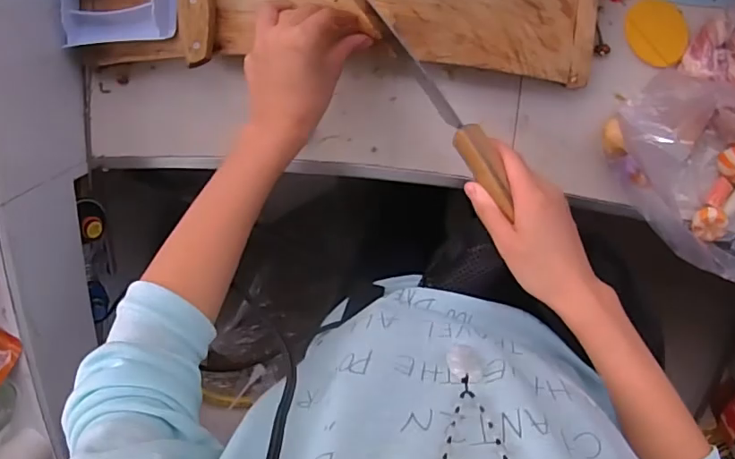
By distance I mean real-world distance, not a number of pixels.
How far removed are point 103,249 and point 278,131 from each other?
536 millimetres

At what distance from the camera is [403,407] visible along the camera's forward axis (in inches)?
11.26

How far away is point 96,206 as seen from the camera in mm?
609

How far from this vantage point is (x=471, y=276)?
17.51 inches

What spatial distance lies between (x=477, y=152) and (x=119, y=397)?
280 mm

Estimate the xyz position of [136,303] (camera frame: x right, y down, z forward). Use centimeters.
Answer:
(-14.2, 4.1, 31.6)

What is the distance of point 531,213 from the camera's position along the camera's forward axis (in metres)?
0.371

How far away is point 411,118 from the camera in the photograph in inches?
20.25

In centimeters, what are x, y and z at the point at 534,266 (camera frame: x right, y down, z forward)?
(11.6, 2.2, 37.3)

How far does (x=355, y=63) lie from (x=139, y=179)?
0.445 m

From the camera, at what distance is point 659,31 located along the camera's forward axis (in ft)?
1.459

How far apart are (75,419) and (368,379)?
0.555ft

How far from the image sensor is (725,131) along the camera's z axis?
0.451 meters

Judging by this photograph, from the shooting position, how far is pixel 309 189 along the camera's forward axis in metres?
1.022

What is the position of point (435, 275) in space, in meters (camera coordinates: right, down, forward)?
(0.058, 0.038, 0.464)

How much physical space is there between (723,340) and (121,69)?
1.454 m

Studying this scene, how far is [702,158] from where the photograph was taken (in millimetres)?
481
